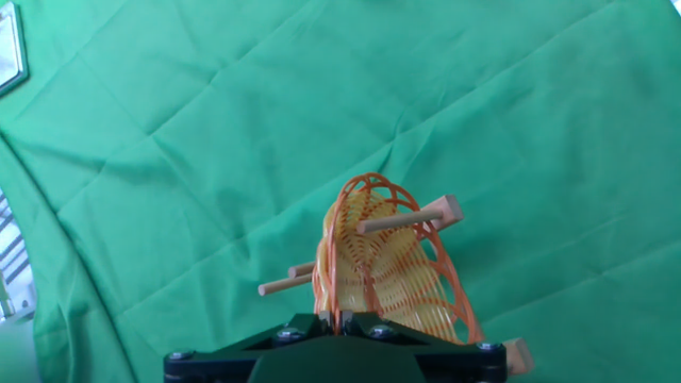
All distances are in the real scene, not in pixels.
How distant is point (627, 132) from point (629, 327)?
0.148 m

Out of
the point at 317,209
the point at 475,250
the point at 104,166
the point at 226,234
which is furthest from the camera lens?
the point at 104,166

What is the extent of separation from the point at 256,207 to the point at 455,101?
0.239m

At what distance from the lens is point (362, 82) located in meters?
0.474

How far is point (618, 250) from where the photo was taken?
0.369m

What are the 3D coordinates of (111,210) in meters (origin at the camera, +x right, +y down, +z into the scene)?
(-0.302, 0.030, 0.627)

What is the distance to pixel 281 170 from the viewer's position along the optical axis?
0.514 metres

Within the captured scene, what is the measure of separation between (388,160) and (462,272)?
0.123 metres

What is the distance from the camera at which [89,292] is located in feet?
1.989

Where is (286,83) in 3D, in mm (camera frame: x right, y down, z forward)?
(-61, -111, 515)

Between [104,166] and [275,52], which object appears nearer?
[275,52]

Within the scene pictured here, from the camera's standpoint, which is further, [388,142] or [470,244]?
[388,142]

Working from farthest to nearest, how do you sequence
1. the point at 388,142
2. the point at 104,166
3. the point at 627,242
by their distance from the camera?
the point at 104,166
the point at 388,142
the point at 627,242

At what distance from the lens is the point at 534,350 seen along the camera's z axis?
39.4 centimetres

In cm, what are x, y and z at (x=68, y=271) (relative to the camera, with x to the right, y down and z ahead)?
(-35.3, 10.9, 62.0)

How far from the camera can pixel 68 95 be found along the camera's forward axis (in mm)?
674

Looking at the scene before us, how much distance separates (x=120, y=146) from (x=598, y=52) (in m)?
0.549

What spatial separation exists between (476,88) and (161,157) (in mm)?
383

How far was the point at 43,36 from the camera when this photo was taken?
707 millimetres

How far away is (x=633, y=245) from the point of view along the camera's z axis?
365 millimetres

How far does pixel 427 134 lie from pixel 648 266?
20.2 cm

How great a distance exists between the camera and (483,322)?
0.413 meters

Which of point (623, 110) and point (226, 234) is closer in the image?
point (623, 110)
